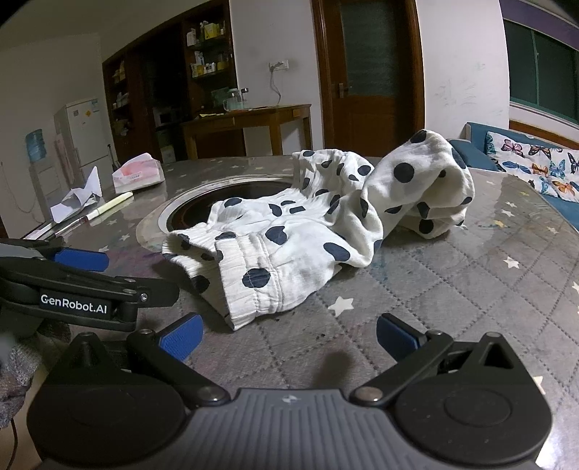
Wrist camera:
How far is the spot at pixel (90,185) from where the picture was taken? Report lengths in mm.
582 mm

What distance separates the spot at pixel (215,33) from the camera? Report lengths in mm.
1853 mm

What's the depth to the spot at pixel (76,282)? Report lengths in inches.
3.9 in

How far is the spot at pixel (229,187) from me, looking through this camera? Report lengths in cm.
51.2 cm

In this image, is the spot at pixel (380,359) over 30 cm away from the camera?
no

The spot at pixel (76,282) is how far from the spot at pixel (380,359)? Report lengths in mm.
183 mm

